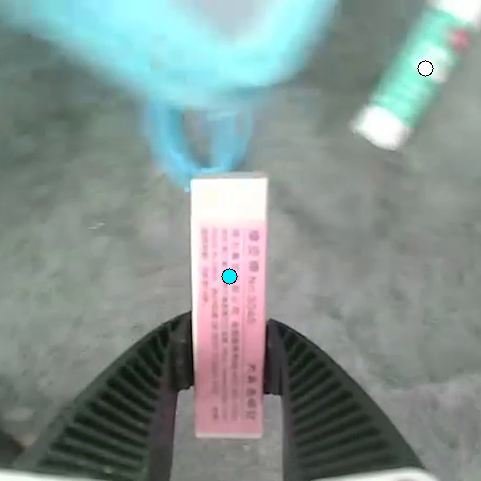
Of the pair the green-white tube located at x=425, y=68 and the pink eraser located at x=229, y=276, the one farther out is the green-white tube.
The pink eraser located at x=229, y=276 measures 1.8 cm across.
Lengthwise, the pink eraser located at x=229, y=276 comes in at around 6.7 cm.
